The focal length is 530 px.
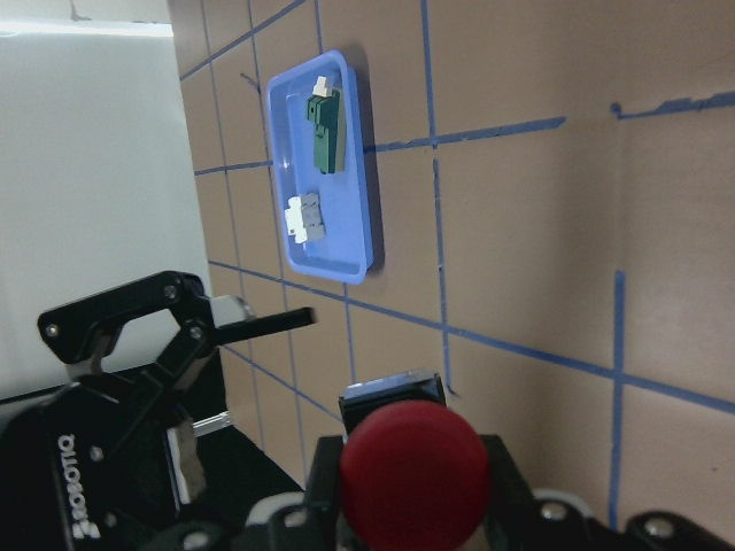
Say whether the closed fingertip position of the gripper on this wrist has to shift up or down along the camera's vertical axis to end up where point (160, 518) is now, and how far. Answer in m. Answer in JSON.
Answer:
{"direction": "down", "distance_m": 0.037}

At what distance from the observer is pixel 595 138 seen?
1.565ft

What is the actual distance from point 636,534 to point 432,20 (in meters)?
0.612

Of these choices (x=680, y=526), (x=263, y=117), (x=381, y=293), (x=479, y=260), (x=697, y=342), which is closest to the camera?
(x=680, y=526)

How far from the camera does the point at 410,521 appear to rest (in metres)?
0.132

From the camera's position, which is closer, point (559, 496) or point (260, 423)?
point (559, 496)

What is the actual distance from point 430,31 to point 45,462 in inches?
22.81

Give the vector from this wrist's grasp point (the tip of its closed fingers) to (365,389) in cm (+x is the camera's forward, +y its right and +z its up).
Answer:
(1.8, -1.3, 1.9)

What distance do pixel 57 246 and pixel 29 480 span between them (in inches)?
85.68

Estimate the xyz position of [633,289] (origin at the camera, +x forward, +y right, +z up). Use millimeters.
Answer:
(476, 235, -13)

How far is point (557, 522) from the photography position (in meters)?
0.108

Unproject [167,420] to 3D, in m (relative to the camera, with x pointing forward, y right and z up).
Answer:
(0.215, -0.081, -0.058)

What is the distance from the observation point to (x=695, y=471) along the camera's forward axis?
0.461 meters

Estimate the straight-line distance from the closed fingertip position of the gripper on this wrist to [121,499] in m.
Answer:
0.119

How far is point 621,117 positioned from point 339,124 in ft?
1.404

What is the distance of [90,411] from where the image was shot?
0.677ft

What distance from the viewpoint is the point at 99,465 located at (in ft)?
0.670

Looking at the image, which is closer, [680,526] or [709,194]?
[680,526]

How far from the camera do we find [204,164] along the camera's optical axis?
1.333 meters

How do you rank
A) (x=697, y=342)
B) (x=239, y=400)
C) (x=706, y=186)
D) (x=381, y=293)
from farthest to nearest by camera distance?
(x=239, y=400)
(x=381, y=293)
(x=697, y=342)
(x=706, y=186)

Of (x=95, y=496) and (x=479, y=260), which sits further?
(x=479, y=260)

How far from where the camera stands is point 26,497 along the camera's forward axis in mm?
187

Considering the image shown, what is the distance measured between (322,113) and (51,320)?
60.8 cm

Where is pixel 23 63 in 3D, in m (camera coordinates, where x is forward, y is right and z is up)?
(1.974, -1.289, 0.790)

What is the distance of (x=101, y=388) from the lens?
0.213 metres

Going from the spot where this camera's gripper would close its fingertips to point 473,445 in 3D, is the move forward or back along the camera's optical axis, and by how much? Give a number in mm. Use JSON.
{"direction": "back", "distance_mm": 22}

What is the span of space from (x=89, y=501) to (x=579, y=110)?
0.472 meters
